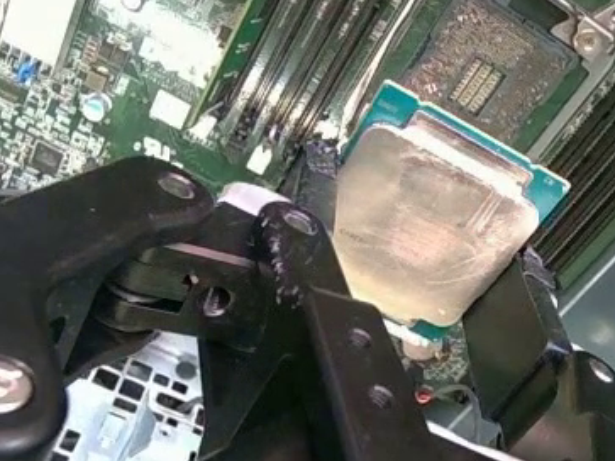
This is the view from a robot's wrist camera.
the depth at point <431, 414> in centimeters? Estimated at 34.8 centimetres.
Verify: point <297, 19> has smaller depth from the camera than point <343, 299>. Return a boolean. False
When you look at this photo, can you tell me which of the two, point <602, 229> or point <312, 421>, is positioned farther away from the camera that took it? Point <602, 229>, by depth.
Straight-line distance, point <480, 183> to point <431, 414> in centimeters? About 24.2 centimetres, straight-line.
